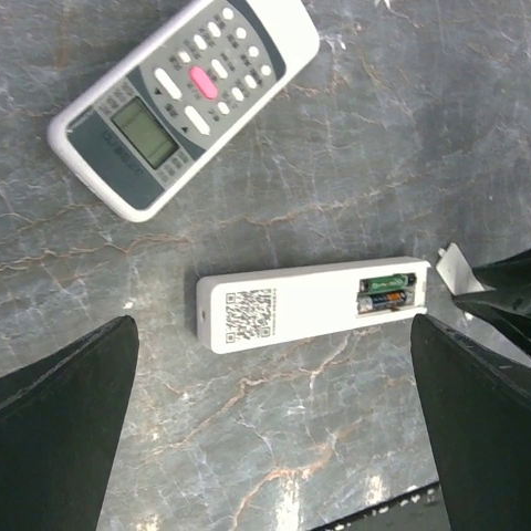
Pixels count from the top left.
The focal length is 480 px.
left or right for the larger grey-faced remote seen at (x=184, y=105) My answer: left.
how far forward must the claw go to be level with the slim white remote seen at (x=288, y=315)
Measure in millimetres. 57 millimetres.
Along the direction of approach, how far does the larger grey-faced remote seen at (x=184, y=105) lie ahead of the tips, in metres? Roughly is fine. 0.10 metres.
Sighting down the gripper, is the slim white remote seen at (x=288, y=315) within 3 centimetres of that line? no
